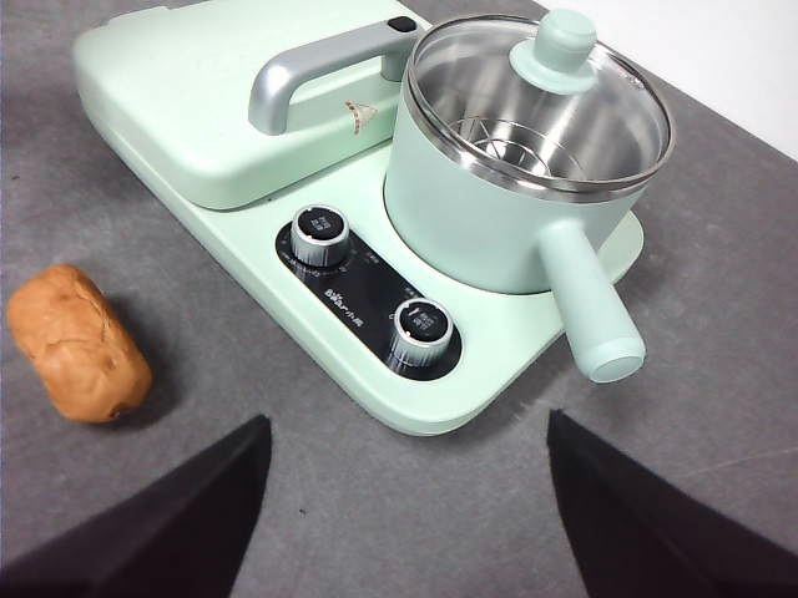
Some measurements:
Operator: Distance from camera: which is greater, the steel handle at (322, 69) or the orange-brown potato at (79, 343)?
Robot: the steel handle
